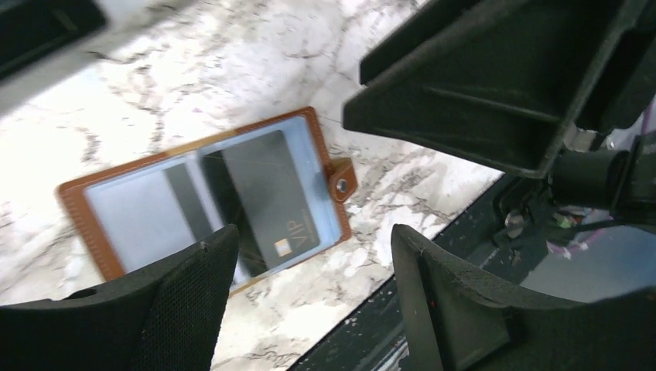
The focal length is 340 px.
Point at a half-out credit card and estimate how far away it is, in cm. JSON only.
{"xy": [256, 188], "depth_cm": 21.5}
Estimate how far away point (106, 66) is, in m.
0.182
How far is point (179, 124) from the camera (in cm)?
20.3
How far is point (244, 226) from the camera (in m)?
0.215
